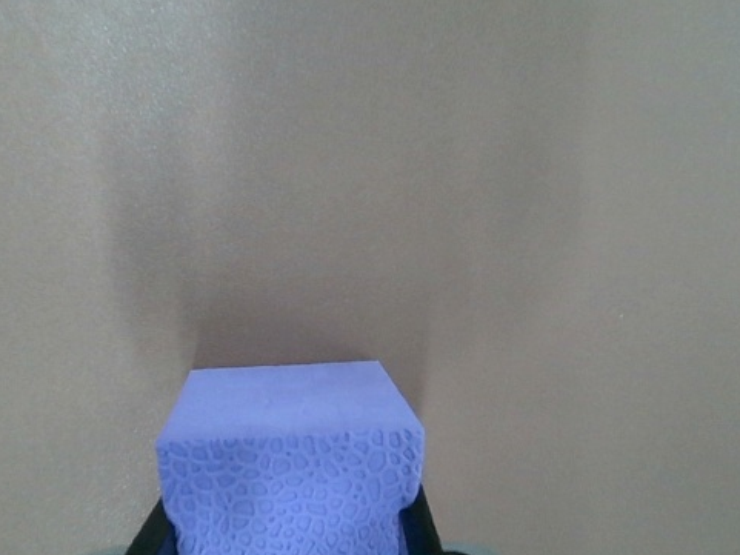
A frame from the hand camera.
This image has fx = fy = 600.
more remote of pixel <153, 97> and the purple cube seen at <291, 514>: pixel <153, 97>
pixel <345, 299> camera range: 19.0 centimetres
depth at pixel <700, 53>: 19.9 centimetres
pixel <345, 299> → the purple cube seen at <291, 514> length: 7.7 centimetres
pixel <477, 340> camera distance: 19.9 centimetres
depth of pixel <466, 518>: 20.6 centimetres
